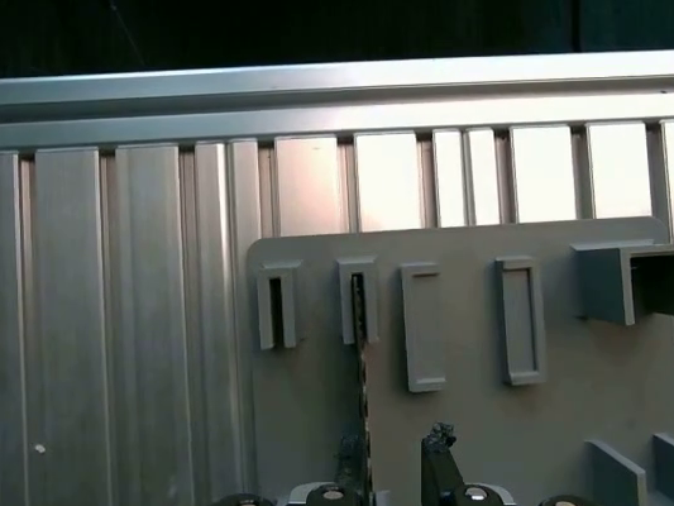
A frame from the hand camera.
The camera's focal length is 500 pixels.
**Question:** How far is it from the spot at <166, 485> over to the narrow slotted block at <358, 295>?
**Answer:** Roughly 13.4 cm

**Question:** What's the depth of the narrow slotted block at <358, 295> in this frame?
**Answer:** Roughly 22.3 cm

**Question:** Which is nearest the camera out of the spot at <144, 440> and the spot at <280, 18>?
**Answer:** The spot at <144, 440>

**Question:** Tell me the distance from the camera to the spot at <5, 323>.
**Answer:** Roughly 25.0 cm

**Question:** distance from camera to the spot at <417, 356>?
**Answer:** Roughly 23.2 cm

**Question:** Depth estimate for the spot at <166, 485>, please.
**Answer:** Roughly 24.8 cm

